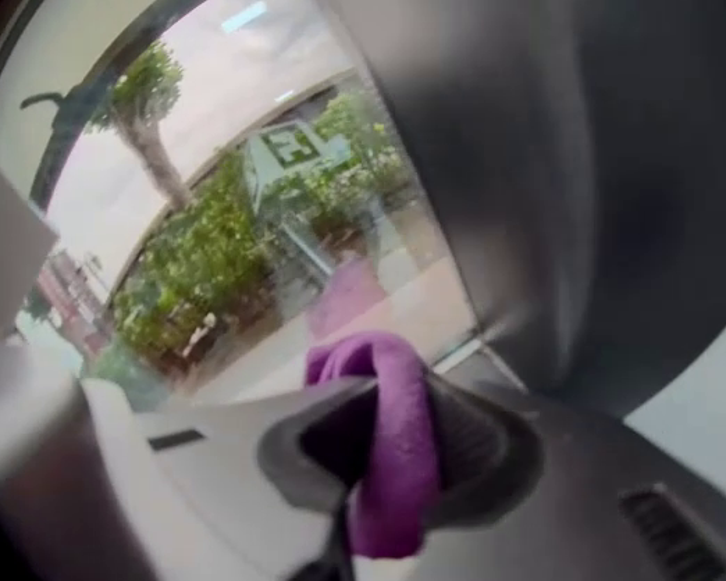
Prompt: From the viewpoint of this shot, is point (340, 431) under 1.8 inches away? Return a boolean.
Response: false

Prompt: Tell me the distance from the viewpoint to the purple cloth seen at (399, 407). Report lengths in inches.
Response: 3.3 inches

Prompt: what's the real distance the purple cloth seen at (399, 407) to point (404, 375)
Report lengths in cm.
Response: 1.5 centimeters

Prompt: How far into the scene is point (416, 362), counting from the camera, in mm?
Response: 98 millimeters

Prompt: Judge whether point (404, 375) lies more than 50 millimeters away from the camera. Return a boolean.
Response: true

